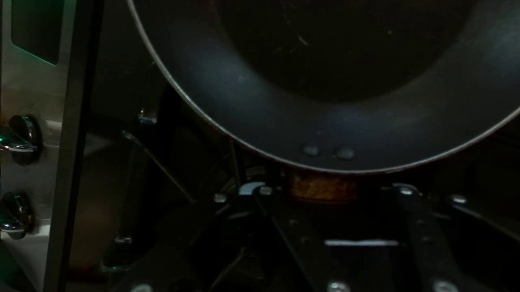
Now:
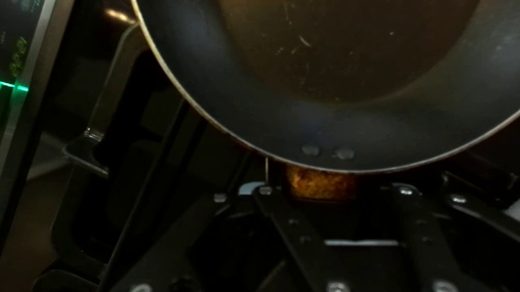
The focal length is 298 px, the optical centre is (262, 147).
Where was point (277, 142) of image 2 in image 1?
moved
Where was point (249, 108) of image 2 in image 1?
moved
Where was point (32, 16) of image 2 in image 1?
out of view
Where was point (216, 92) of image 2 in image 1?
moved
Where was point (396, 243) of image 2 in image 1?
on the gripper
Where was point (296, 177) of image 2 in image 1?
moved
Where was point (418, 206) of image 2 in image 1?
on the gripper
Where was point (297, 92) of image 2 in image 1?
moved
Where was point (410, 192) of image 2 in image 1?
on the gripper
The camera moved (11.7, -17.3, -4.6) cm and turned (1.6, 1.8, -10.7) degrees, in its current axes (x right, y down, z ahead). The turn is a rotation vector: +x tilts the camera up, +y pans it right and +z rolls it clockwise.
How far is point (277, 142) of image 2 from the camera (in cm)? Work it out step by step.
In image 1: it moved, so can't triangulate
Depth by eye ≈ 14.4 cm
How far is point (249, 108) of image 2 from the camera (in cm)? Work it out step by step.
In image 1: it moved, so can't triangulate
Depth by eye ≈ 15.2 cm
